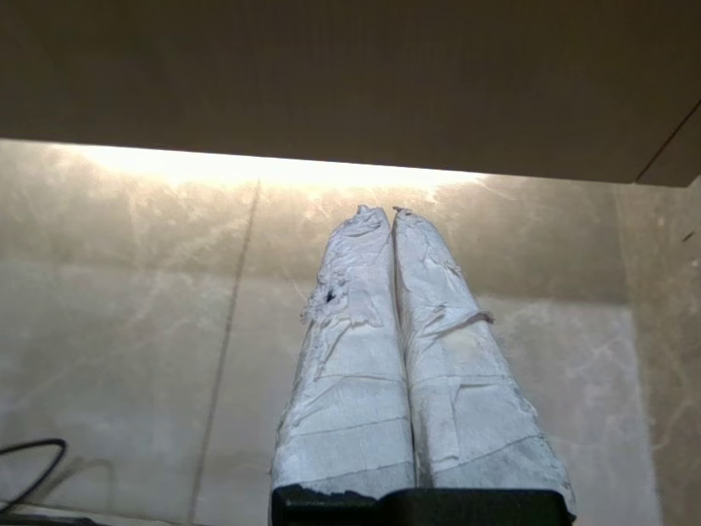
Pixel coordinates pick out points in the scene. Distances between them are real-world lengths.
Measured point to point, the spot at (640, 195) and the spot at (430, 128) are 372mm apart.
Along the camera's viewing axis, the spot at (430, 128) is 571mm out.
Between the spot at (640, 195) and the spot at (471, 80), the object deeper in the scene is the spot at (640, 195).
